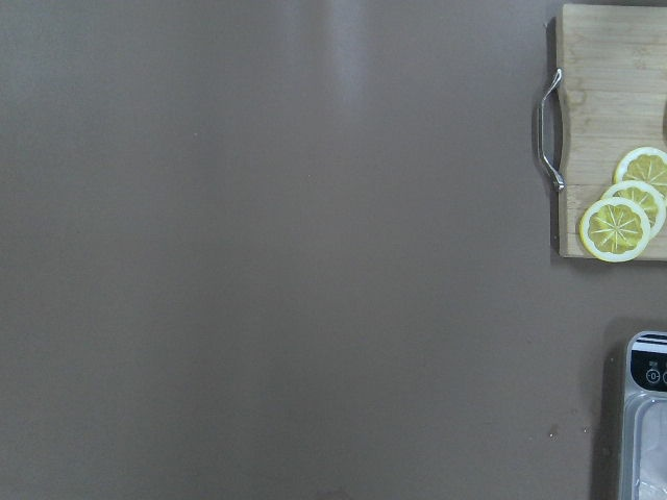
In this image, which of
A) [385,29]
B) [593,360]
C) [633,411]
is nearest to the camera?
[633,411]

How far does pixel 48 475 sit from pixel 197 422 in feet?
0.479

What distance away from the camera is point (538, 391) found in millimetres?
439

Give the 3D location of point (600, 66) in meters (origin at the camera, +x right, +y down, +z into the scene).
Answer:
(0.247, -0.173, 0.448)

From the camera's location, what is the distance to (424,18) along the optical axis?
475mm

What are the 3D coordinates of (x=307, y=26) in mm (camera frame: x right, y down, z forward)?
(-26, -223, 477)

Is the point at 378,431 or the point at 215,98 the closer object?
the point at 378,431

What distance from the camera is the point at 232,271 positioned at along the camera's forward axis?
456 mm

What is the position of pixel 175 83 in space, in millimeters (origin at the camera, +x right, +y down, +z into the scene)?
(-155, -166, 474)

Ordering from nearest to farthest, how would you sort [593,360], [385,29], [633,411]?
[633,411] < [593,360] < [385,29]

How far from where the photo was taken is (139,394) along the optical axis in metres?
0.447

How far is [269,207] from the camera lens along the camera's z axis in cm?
46.1

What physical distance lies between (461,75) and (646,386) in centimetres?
32.7

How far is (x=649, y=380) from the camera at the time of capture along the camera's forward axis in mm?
416

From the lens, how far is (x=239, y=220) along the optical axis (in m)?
0.461

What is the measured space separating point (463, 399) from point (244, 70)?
0.375 metres

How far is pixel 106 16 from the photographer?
0.483 metres

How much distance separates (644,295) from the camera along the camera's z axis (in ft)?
1.459

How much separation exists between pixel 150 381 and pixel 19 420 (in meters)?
0.128

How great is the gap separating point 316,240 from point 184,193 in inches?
5.27

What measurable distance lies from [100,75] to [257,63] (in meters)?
0.156

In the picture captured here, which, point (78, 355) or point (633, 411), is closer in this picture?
point (633, 411)

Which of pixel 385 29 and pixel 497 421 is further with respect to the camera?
pixel 385 29
